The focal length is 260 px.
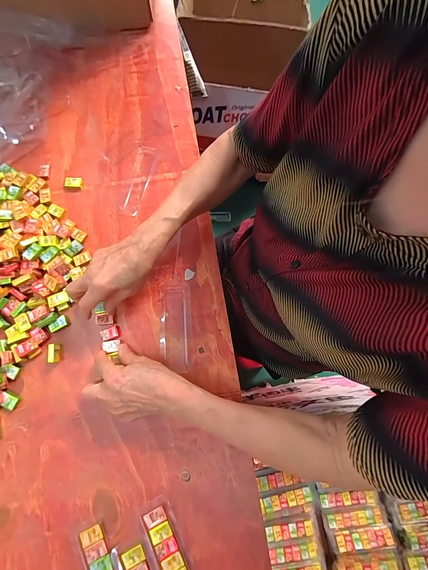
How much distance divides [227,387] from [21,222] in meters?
0.41

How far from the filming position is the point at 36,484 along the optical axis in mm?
333

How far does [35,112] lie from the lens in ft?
1.50

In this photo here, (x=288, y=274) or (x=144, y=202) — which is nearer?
(x=288, y=274)

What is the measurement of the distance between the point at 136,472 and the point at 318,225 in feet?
1.25

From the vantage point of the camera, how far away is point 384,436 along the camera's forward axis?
0.23 metres

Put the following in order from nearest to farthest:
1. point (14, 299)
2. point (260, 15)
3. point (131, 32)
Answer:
point (14, 299)
point (131, 32)
point (260, 15)

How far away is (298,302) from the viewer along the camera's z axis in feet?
1.02

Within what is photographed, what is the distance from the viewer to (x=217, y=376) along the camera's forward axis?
37.2 cm

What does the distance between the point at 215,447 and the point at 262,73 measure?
1.27 metres

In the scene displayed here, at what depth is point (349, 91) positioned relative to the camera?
0.20 m

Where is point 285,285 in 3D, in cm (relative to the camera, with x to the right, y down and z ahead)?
(8.9, 0.0, 32.2)

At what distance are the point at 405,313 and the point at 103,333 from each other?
0.36m

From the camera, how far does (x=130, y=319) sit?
0.39 meters

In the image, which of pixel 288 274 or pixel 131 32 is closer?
pixel 288 274

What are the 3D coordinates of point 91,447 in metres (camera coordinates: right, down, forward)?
(-0.164, 0.218, 0.347)

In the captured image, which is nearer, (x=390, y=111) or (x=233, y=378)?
(x=390, y=111)

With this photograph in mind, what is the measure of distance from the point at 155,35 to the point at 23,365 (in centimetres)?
66.7

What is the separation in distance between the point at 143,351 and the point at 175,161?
32.8 centimetres

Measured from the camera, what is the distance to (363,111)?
0.20m

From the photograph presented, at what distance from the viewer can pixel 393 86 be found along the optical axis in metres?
0.18

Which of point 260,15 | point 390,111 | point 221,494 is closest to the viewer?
point 390,111

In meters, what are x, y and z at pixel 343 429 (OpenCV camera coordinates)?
(0.140, 0.156, 0.281)
